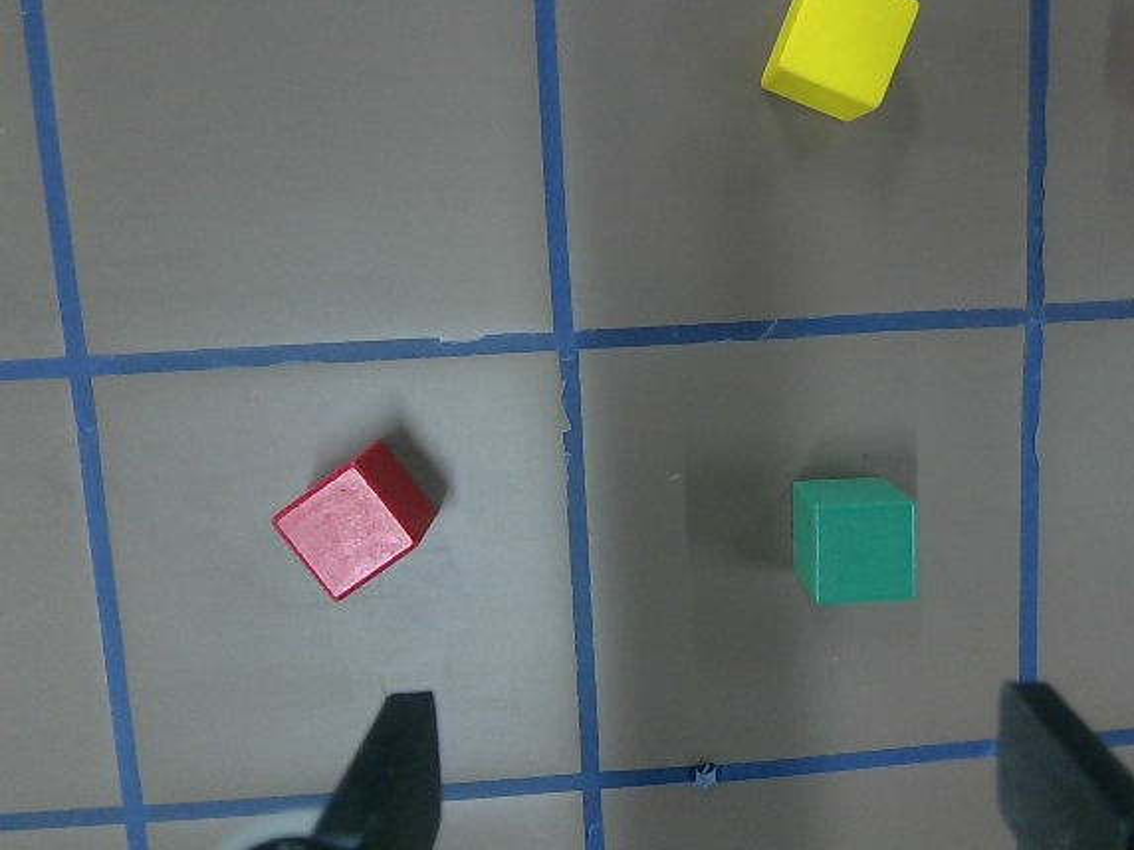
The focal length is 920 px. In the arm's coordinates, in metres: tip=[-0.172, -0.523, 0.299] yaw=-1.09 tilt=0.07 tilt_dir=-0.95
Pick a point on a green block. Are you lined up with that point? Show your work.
Green block: pixel (853, 524)
Spot straight below the gripper: (626, 427)
Offset right in the picture ~ 0.104 m
Offset up in the picture ~ -0.041 m
Picture right, in the arm's axes = (cos(yaw), sin(yaw)) = (cos(-1.09), sin(-1.09)) = (0.462, -0.887)
Picture up, in the arm's axes = (-sin(yaw), cos(yaw)) = (0.887, 0.462)
Move = offset right * picture right + offset up * picture up = 0.104 * (0.462, -0.887) + (-0.041) * (0.887, 0.462) = (0.012, -0.111) m
Goal = tip + move = (-0.172, -0.523) + (0.012, -0.111) = (-0.160, -0.634) m
Distance to move = sqrt(0.012**2 + (-0.111)**2) = 0.112 m
Lined up (within 0.02 m)? 0.112 >= 0.02, so no
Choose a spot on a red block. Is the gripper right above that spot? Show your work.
Red block: pixel (367, 514)
Spot straight below the gripper: (626, 427)
Offset right in the picture ~ -0.121 m
Offset up in the picture ~ -0.028 m
Picture right, in the arm's axes = (cos(yaw), sin(yaw)) = (cos(-1.09), sin(-1.09)) = (0.462, -0.887)
Picture up, in the arm's axes = (-sin(yaw), cos(yaw)) = (0.887, 0.462)
Move = offset right * picture right + offset up * picture up = -0.121 * (0.462, -0.887) + (-0.028) * (0.887, 0.462) = (-0.081, 0.094) m
Goal = tip + move = (-0.172, -0.523) + (-0.081, 0.094) = (-0.253, -0.429) m
Distance to move = sqrt((-0.081)**2 + 0.094**2) = 0.124 m
Lined up (within 0.02 m)? 0.124 >= 0.02, so no
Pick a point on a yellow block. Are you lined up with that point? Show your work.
Yellow block: pixel (847, 26)
Spot straight below the gripper: (626, 427)
Offset right in the picture ~ 0.098 m
Offset up in the picture ~ 0.184 m
Picture right, in the arm's axes = (cos(yaw), sin(yaw)) = (cos(-1.09), sin(-1.09)) = (0.462, -0.887)
Picture up, in the arm's axes = (-sin(yaw), cos(yaw)) = (0.887, 0.462)
Move = offset right * picture right + offset up * picture up = 0.098 * (0.462, -0.887) + 0.184 * (0.887, 0.462) = (0.208, -0.002) m
Goal = tip + move = (-0.172, -0.523) + (0.208, -0.002) = (0.036, -0.525) m
Distance to move = sqrt(0.208**2 + (-0.002)**2) = 0.208 m
Lined up (within 0.02 m)? 0.208 >= 0.02, so no
